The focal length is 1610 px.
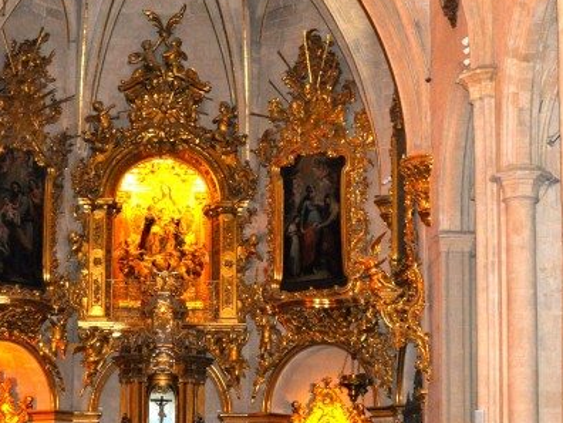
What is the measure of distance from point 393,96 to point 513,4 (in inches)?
358

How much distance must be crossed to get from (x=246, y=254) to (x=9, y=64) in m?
6.03

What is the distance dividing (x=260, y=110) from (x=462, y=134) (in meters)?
9.29

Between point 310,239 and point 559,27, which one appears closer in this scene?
point 559,27

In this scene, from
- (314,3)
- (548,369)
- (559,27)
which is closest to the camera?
(559,27)

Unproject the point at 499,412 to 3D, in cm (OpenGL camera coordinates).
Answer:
(272, -250, -2028)

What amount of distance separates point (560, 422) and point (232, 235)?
1223 centimetres

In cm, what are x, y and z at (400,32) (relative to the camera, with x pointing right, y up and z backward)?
(191, 290, -2633)

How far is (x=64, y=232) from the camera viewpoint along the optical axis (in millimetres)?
32495

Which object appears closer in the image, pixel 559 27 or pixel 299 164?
pixel 559 27

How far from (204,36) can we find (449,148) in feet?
33.7

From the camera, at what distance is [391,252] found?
94.4 feet

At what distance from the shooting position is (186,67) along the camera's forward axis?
33.0 meters

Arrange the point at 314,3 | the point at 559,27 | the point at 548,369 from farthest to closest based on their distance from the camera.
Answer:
the point at 314,3 > the point at 548,369 > the point at 559,27

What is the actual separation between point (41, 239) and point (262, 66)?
5.78 meters

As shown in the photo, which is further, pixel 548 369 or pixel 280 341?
pixel 280 341

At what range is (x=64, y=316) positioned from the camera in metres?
31.3

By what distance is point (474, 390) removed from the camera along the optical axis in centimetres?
2393

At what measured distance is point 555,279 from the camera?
20.9 metres

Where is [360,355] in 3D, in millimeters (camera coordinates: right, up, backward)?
(1445, -2635, -29679)

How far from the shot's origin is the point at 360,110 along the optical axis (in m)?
31.6

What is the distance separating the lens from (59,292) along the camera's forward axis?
103 feet

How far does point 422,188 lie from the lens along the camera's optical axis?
25.4 m
